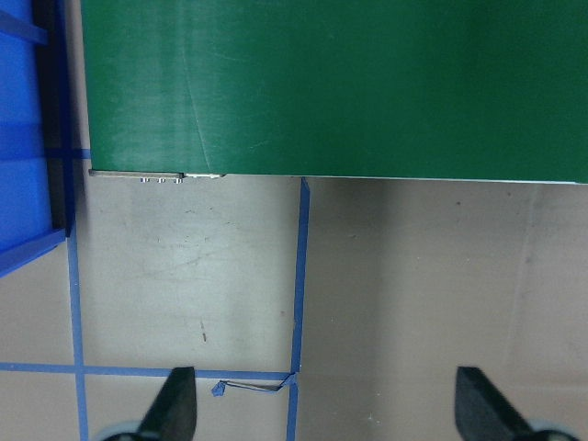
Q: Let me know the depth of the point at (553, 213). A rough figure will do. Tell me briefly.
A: Measured from the camera, the point at (553, 213) is 45 cm away.
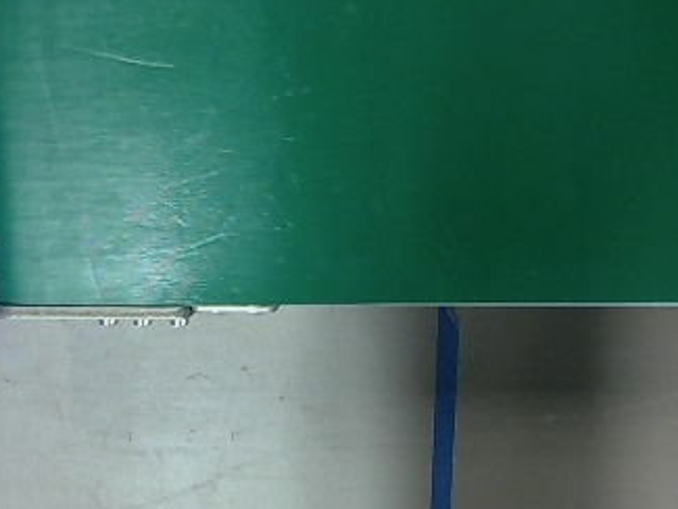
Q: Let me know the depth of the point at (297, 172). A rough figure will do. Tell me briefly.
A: Measured from the camera, the point at (297, 172) is 38 cm away.
